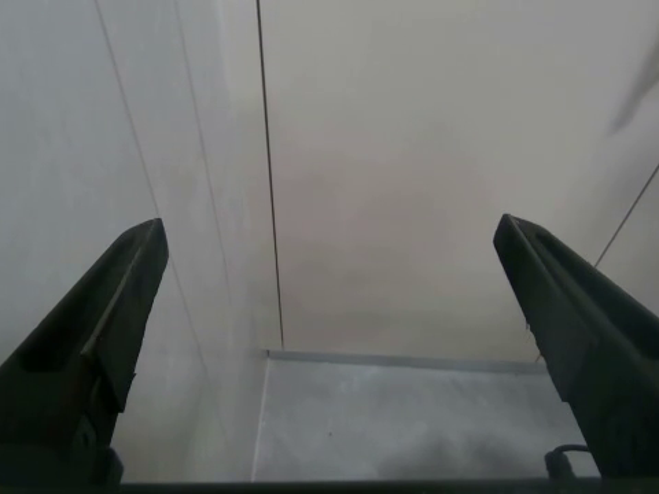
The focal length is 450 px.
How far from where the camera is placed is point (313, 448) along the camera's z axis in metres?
0.696

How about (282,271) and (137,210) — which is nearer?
(137,210)

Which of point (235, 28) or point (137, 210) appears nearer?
point (137, 210)

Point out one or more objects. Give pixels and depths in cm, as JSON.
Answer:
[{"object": "grey floor", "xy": [412, 426], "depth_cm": 73.4}]

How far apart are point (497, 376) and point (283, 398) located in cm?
37.3

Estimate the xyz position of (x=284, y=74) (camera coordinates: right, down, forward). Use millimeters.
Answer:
(-41, -158, 412)

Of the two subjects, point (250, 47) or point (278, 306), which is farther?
point (278, 306)

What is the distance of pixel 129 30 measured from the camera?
0.681ft

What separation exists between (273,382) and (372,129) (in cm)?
48.5

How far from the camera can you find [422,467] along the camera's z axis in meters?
0.695

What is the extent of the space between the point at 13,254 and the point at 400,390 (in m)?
0.712

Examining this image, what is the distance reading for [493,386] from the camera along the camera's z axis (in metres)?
0.786

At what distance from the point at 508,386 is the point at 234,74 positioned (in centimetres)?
67.4

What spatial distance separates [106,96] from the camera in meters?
0.189

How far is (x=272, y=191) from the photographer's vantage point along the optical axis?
19.78 inches

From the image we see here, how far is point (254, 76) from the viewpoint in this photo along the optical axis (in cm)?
41.5

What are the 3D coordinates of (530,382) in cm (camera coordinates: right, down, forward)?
(34.5, 23.3, 79.4)

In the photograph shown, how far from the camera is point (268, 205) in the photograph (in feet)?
1.698
